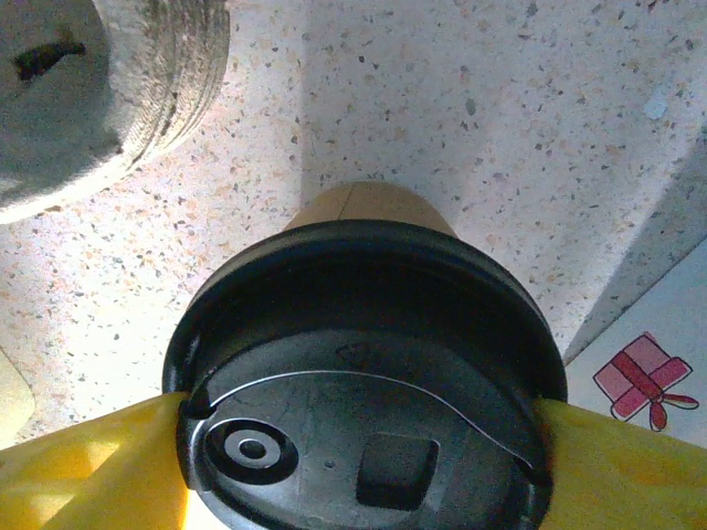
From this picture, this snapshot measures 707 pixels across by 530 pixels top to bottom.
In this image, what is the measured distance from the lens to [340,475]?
0.08 m

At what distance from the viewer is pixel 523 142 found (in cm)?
15.6

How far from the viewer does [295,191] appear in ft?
0.55

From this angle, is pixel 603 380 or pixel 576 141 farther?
pixel 603 380

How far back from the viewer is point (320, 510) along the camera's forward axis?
8.9 cm

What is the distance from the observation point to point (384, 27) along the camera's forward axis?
0.465 feet

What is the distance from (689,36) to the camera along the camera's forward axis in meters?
0.14

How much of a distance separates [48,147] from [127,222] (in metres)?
0.10

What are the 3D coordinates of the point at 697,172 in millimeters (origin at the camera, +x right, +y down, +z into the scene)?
(127, -34, 157)

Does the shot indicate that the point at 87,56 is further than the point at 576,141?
No

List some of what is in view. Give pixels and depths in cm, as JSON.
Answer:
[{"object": "black lid", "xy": [365, 331], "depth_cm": 6.8}, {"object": "table", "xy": [497, 110], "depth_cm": 15.1}]

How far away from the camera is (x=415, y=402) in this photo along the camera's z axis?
2.84 inches

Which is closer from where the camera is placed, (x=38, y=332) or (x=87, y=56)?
(x=87, y=56)

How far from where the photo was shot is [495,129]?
0.506ft

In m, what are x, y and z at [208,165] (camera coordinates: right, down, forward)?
(-0.056, -0.038, 0.165)

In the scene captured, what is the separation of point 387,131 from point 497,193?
4.9 centimetres
